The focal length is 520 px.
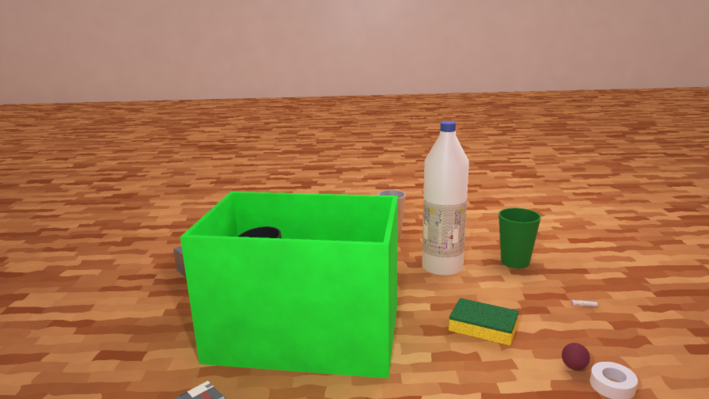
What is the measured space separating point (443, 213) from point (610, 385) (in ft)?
1.395

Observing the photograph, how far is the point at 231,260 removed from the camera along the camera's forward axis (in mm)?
746

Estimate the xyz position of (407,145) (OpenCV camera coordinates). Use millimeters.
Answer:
(219, -222, 2118)

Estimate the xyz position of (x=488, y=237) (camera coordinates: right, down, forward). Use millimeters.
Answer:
(324, 91, 1249)

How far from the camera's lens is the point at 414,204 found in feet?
4.821

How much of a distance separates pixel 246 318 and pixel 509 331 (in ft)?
1.369

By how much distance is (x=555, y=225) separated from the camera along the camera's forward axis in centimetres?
130.8

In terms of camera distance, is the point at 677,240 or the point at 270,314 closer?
the point at 270,314

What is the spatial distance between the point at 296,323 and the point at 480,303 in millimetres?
342

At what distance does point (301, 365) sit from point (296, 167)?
112.8 centimetres

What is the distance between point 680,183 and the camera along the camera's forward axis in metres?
1.592

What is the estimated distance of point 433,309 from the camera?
3.123 ft

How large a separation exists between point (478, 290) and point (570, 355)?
0.260m

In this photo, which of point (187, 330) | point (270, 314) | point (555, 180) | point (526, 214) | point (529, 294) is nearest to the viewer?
point (270, 314)

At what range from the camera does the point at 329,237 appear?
92.5cm

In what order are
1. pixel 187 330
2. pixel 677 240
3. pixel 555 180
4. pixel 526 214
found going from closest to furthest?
1. pixel 187 330
2. pixel 526 214
3. pixel 677 240
4. pixel 555 180

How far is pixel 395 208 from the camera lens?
0.831 m

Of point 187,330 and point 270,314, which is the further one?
point 187,330

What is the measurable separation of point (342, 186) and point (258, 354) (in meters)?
0.893

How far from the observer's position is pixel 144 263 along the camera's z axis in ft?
3.804

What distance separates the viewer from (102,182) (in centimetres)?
173.5

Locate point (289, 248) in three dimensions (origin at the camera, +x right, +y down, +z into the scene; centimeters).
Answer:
(-9.2, 6.9, 72.6)
